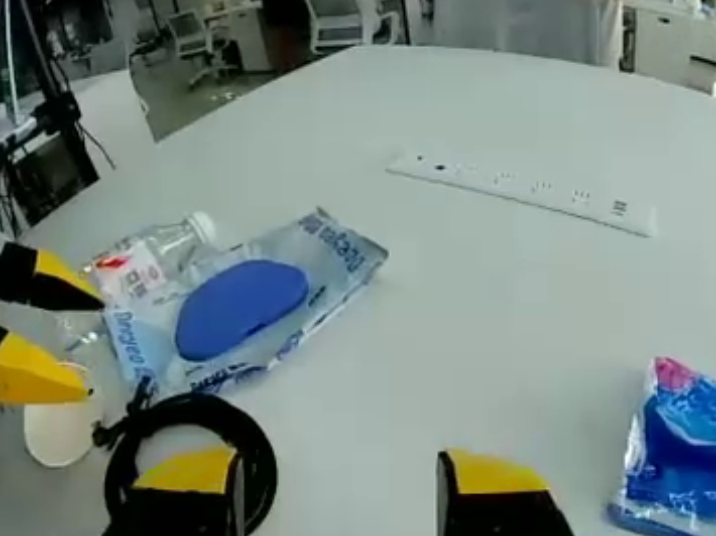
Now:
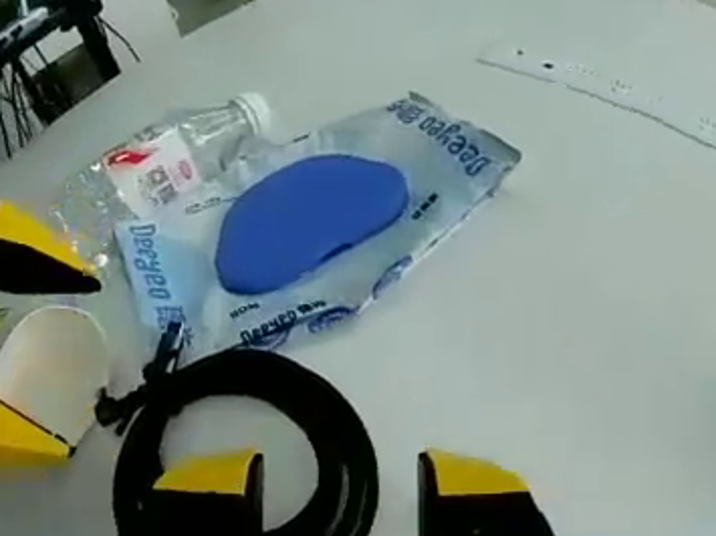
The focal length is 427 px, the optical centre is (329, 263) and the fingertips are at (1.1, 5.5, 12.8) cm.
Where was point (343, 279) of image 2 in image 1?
[260, 347]
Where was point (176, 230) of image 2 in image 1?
[147, 317]
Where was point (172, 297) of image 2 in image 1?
[145, 361]
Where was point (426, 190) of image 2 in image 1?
[318, 283]
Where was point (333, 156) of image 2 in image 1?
[258, 261]
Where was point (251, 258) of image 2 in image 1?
[199, 335]
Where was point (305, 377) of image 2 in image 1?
[235, 412]
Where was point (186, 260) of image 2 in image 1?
[154, 338]
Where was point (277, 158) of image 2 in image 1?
[219, 263]
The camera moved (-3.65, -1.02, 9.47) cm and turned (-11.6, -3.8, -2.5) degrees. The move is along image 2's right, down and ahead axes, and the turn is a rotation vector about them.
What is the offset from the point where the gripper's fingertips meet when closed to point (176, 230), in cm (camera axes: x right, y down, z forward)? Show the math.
Same point in image 1: (147, 317)
Lens distortion: small
With the camera's turn undone = (147, 317) rotated by (11.6, 3.8, 2.5) degrees = (180, 223)
Disparity in y = 223 − 230 = -7 px, too small to triangulate
Estimated depth ≈ 23.8 cm
Right of the camera ≈ -9.0 cm
Down from the camera ≈ -1.9 cm
Offset = (right, down, depth) − fingertips = (-9.0, -1.9, 23.8) − (1.1, 5.5, 12.8) = (-10.1, -7.4, 11.0) cm
Is that point where the fingertips would close? no
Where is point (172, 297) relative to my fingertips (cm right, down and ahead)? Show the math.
Same point in image 1: (145, 361)
Lens distortion: too large to triangulate
Estimated depth ≈ 20.9 cm
Right of the camera ≈ -8.1 cm
Down from the camera ≈ 1.8 cm
Offset = (right, down, depth) − fingertips = (-8.1, 1.8, 20.9) − (1.1, 5.5, 12.8) = (-9.2, -3.7, 8.1) cm
Is that point where the fingertips would close? no
